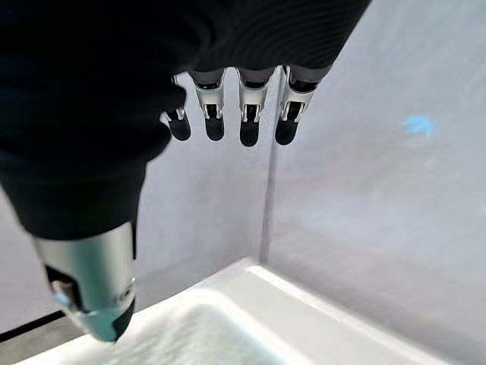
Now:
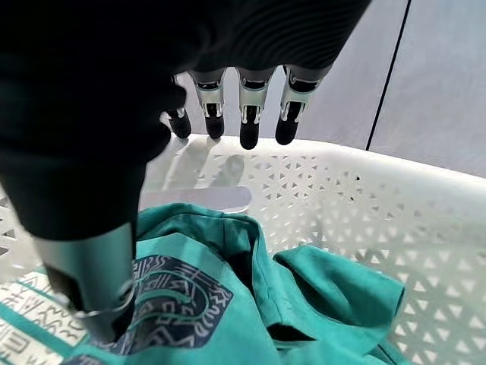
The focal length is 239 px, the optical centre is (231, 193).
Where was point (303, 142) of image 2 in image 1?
[187, 295]
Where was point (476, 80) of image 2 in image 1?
[330, 181]
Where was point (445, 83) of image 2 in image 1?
[309, 181]
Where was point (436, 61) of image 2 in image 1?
[302, 163]
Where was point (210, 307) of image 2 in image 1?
out of view
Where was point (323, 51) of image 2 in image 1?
on the gripper
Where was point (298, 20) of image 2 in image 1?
on the gripper
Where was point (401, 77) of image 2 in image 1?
[280, 172]
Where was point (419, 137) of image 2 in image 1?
[298, 221]
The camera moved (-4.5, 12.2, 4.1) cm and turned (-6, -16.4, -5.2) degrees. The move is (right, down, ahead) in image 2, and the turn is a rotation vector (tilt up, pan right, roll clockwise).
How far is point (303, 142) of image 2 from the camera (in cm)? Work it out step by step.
In image 1: (187, 295)
Lens distortion: small
Corrected for the turn = (187, 295) rotated by (6, 16.4, 5.2) degrees = (249, 264)
Disparity in y = 264 - 142 = 122 px
Pixels from centre = 264 - 193 = 71 px
Depth = (focal length · move down - pixels from centre · move ahead) / disparity = (239 · 12.2 - 71 · 4.1) / 122 = (2915.8 - 291.1) / 122 = 2624.7 / 122 = 21.5 cm
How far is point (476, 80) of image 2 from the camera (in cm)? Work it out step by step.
In image 1: (330, 181)
Lens distortion: small
Corrected for the turn = (330, 181) rotated by (6, 16.4, 5.2) degrees = (428, 165)
Disparity in y = 165 - 80 = 85 px
Pixels from centre = 165 - 193 = -28 px
Depth = (focal length · move down - pixels from centre · move ahead) / disparity = (239 · 12.2 - (-28) · 4.1) / 85 = (2915.8 - (-114.8)) / 85 = 3030.6 / 85 = 35.7 cm
